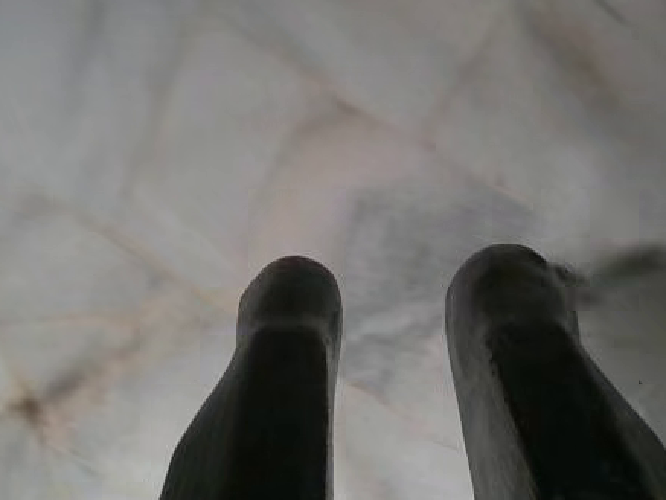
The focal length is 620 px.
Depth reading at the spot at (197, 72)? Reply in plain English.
I'd estimate 601 mm.
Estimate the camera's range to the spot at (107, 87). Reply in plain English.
Looks like 616 mm.
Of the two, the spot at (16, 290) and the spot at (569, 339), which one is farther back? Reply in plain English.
The farther one is the spot at (16, 290).
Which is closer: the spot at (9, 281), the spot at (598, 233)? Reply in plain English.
I'd say the spot at (598, 233).
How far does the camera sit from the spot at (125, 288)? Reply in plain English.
Estimated at 625 mm.
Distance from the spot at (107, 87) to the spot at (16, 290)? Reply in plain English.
Just about 227 mm.
